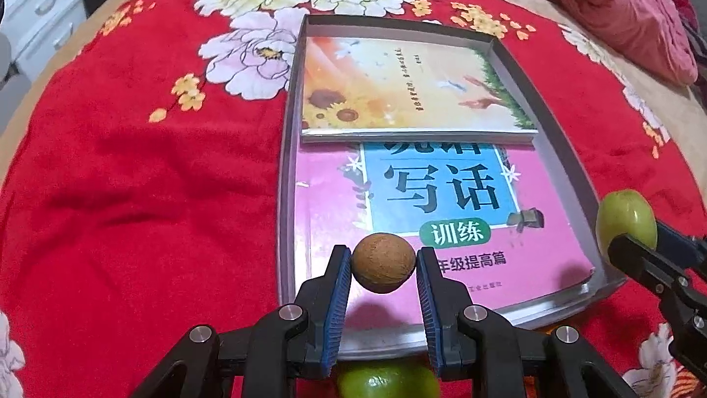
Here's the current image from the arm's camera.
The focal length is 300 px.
Determine the physical width of the small brown round fruit seen at [384, 269]. Write numbers in words. twenty-five millimetres
How far into the scene is the green fruit seen at [626, 216], counting from the camera? Write numbers in words. one hundred twenty-four millimetres
The small brown round fruit seen at [384, 269] vs the red bedspread seen at [138, 194], which is nearer the lens? the small brown round fruit
What's the distance from my viewpoint to the tray seen at [565, 155]? Write numbers in words. two hundred thirty-two millimetres
